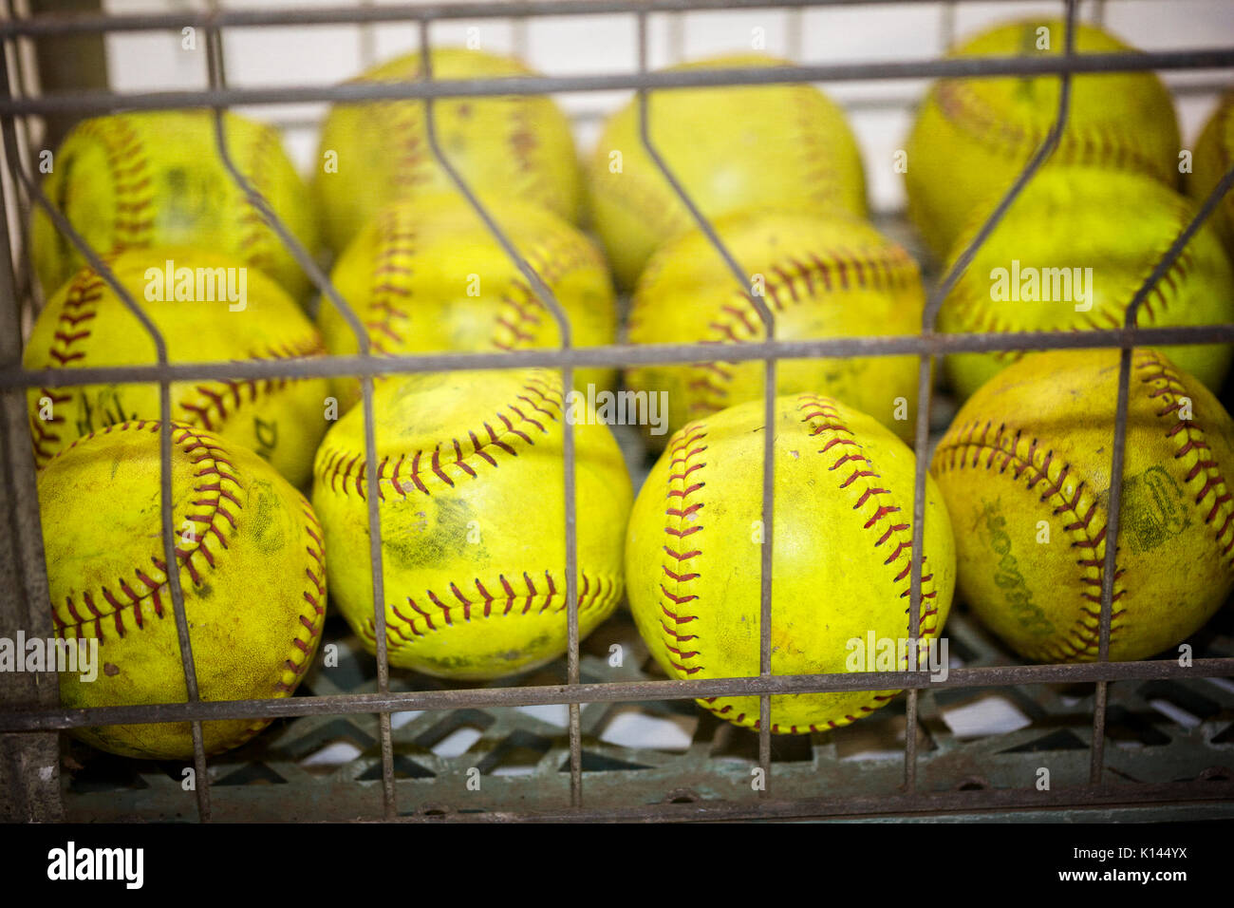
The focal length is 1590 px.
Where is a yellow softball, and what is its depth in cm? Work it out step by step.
Pixel: (809, 555)
Opposite edges: (628, 592), (946, 516)
Apparent span = √((946 − 628)² + (592 − 516)²) = 327 px
Actual span ≈ 9.6 cm
Distance = focal length × actual span ÷ apparent span = 1590 × 9.6 ÷ 327 = 46.7 cm
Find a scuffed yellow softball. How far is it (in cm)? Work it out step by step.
Pixel: (216, 580)
Opposite edges: (127, 423), (231, 747)
Apparent span = √((231 − 127)² + (747 − 423)²) = 340 px
Actual span ≈ 9.8 cm
Distance = focal length × actual span ÷ apparent span = 1590 × 9.8 ÷ 340 = 45.8 cm
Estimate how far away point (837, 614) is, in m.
0.455
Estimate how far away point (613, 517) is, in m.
0.504
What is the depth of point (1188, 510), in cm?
47.7
